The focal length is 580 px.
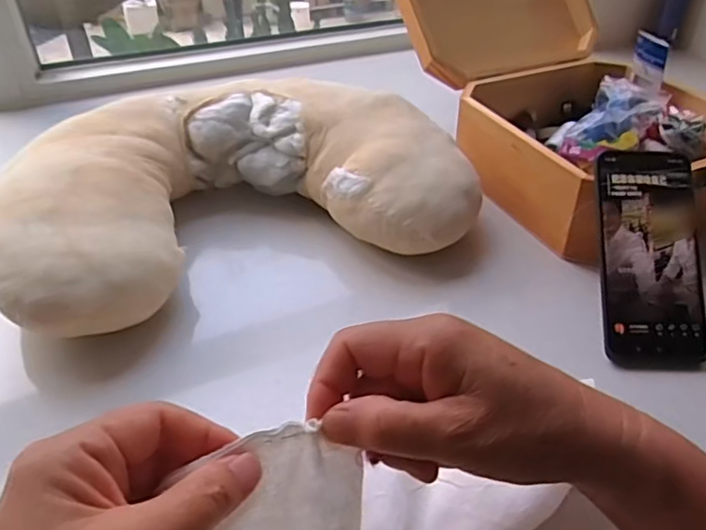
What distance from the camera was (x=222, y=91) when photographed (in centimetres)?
59.6

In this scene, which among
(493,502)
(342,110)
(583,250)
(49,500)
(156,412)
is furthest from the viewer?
(342,110)

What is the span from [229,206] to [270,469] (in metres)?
0.403

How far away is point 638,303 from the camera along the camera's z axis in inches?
16.56

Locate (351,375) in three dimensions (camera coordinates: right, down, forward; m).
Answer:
(0.000, 0.048, 0.255)

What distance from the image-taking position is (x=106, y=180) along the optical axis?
1.569 feet

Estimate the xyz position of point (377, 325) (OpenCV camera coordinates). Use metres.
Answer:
(0.011, 0.026, 0.254)

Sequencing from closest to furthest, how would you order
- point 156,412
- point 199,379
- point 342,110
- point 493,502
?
1. point 156,412
2. point 493,502
3. point 342,110
4. point 199,379

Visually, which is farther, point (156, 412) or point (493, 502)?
point (493, 502)

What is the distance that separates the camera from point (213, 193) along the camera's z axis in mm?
610

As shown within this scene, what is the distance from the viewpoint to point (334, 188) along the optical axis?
1.698ft

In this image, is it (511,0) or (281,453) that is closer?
(281,453)

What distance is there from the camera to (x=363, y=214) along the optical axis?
0.496m

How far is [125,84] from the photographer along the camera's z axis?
0.848 m

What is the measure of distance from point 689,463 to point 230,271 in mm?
481

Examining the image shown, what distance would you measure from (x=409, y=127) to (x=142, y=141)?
0.241 m

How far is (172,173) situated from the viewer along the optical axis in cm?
54.2

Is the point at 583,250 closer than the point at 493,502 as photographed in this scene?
No

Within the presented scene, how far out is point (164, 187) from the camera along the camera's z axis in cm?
52.3

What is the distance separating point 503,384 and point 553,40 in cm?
60.4

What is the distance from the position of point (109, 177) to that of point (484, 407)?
37.5 cm

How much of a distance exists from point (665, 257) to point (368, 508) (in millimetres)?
289

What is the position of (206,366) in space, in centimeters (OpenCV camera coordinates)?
(-15.4, 10.7, 63.3)
